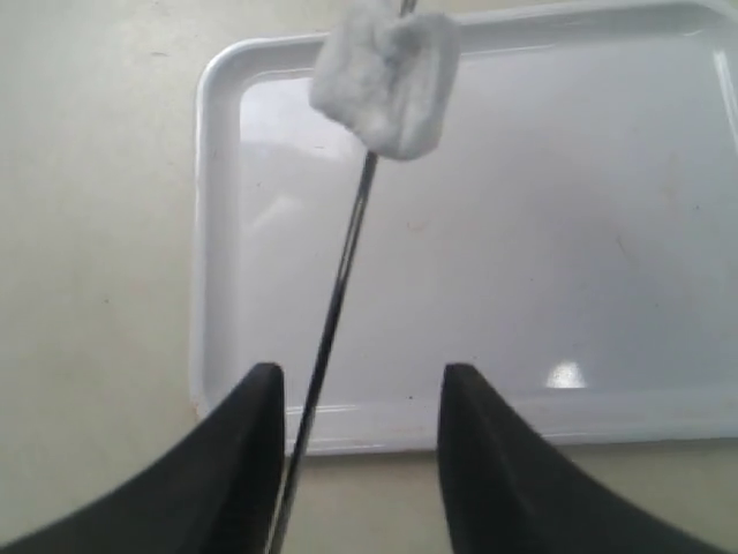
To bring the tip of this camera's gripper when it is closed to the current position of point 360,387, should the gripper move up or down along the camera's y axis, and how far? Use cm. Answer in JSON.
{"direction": "down", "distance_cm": 2.6}

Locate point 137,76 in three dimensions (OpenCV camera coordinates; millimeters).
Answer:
(-119, -92, 298)

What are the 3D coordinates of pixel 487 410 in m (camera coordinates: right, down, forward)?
(0.020, 0.026, 0.096)

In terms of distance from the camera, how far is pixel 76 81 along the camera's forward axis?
30.1 cm

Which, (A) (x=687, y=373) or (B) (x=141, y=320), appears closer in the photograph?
(A) (x=687, y=373)

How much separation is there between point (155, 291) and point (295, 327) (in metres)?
0.07

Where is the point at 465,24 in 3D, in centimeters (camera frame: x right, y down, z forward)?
(4.7, -10.9, 27.2)

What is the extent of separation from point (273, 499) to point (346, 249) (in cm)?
16.3

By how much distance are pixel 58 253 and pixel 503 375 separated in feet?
0.71

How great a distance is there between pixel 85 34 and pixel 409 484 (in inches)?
11.05

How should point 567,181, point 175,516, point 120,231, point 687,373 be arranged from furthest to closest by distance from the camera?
point 120,231 → point 567,181 → point 687,373 → point 175,516

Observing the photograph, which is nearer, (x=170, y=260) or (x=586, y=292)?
(x=586, y=292)

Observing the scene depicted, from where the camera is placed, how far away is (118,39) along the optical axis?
30.4 cm

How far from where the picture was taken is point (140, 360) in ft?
0.86

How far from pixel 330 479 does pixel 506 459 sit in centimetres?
17.6

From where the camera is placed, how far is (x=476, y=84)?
273 millimetres

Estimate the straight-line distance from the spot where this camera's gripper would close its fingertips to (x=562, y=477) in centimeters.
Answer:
5.1

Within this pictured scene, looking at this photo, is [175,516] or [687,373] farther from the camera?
[687,373]

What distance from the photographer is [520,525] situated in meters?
0.07

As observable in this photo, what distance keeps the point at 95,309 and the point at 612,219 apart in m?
0.24

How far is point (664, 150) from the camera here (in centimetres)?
25.5

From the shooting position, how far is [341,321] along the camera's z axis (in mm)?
255

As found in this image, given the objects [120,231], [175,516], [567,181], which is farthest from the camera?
[120,231]

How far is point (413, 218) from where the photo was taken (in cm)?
26.2

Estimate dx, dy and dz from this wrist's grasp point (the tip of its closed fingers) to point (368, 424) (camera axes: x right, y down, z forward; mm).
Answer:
(1, 40, 120)

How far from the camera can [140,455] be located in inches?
9.93

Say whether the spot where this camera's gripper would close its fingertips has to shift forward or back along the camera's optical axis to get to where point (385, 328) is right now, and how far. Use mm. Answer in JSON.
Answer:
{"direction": "forward", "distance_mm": 131}
